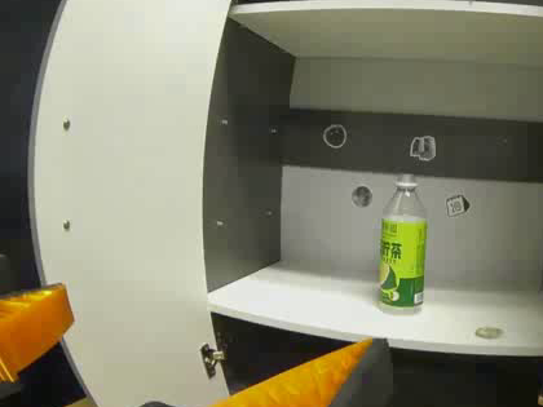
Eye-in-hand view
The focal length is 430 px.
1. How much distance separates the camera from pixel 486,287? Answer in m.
Close to 0.620 m.
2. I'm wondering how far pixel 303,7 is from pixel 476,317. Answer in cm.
roughly 53.1 cm
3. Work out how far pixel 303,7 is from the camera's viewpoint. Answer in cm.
Depth: 49.8 cm.
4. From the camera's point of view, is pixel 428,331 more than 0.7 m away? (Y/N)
N
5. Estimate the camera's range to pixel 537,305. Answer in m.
Close to 0.512 m.
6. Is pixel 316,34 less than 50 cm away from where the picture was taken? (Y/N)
N
